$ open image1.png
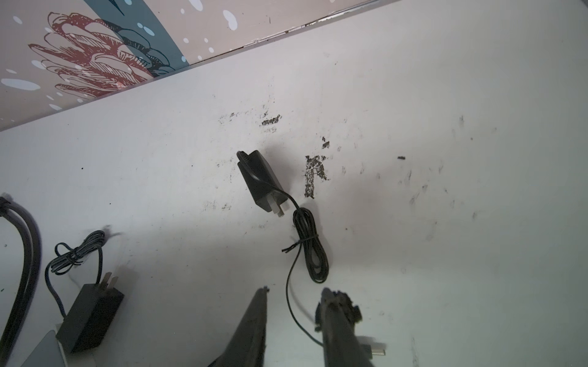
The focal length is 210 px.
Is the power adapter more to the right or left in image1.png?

Left

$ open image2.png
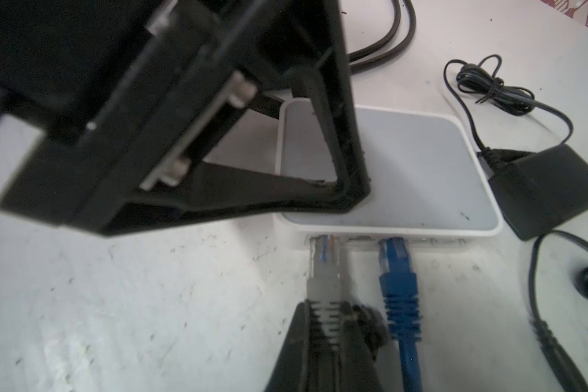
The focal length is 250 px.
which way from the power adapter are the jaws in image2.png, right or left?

Left

